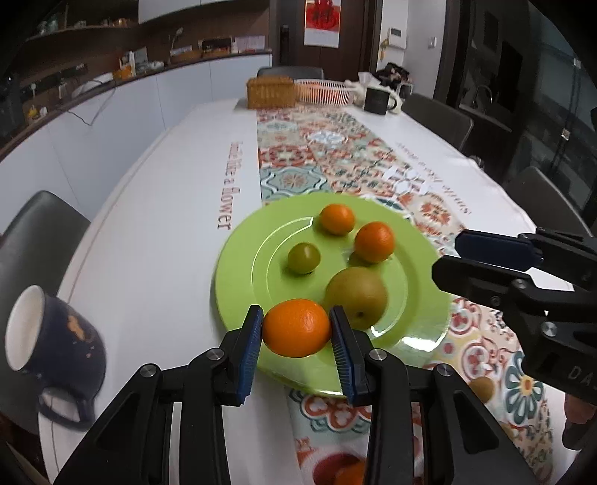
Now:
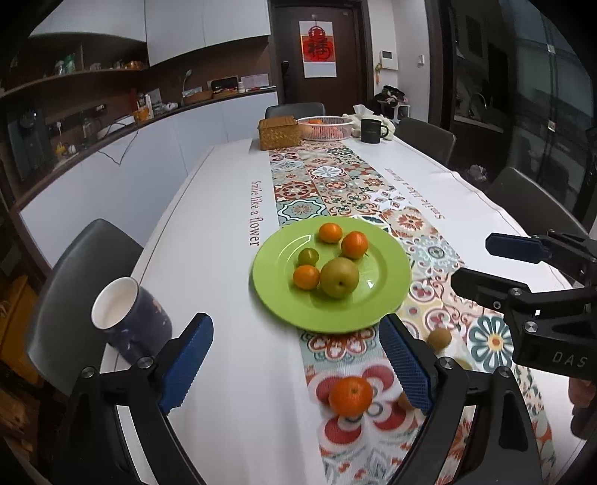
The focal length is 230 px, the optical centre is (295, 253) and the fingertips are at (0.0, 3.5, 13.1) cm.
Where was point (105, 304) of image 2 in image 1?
[21, 330]
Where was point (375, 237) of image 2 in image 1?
[401, 232]
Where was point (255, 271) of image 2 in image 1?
[219, 274]
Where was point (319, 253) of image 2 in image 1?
[321, 252]
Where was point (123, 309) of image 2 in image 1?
[32, 340]
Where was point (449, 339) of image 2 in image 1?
[491, 391]
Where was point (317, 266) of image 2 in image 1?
[318, 276]
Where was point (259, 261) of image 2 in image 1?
[227, 257]
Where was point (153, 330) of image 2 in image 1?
[79, 366]
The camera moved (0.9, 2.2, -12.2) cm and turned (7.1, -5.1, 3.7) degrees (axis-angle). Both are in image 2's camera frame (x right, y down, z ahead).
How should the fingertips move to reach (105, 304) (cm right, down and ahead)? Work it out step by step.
Match in image 1: (21, 330)
Lens distortion: too large to triangulate
Depth by eye ≈ 20.4 cm
Right of the camera ≈ -23.3 cm
Down from the camera ≈ 6.2 cm
From the fingertips = (right, down, depth) − fingertips = (-23.3, 6.2, 20.4) − (0.0, 3.5, 13.1) = (-23.3, 2.7, 7.3) cm
Between the fingers? no
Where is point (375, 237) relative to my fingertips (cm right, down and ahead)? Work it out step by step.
Match in image 1: (401, 232)
Lens distortion: small
Corrected for the turn = (401, 232) rotated by (-7.1, 5.1, -3.7) degrees = (426, 252)
Shift in x = 426 − 375 = 51 px
Pixels from centre = 426 − 295 = 131 px
Depth = (focal length × move right − pixels from centre × move ahead) / shift = (230 × 0.9 − 131 × (-12.2)) / 51 = (207 − (-1598.2)) / 51 = 1805.2 / 51 = 35.4 cm
Right of the camera ≈ 12.8 cm
Down from the camera ≈ -2.6 cm
From the fingertips = (right, down, depth) − fingertips = (12.8, -2.6, 35.4) − (0.0, 3.5, 13.1) = (12.8, -6.1, 22.3) cm
Between the fingers? no
